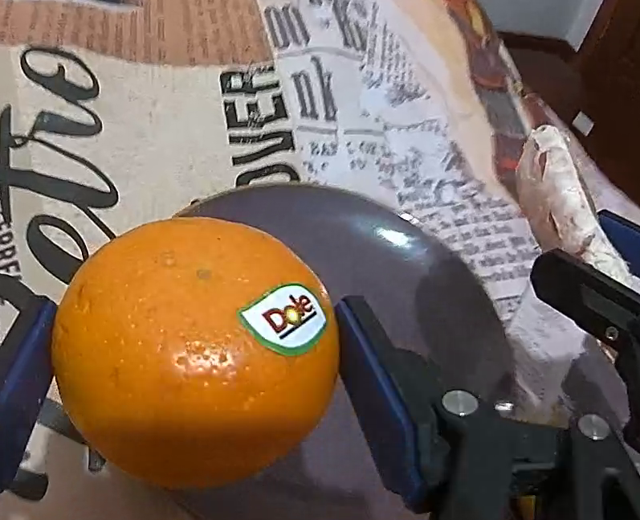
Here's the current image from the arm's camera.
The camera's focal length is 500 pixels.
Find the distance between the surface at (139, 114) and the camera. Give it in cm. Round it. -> Close to 29cm.
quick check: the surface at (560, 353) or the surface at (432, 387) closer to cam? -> The surface at (432, 387) is closer to the camera.
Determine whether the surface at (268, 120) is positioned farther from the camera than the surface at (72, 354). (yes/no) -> Yes
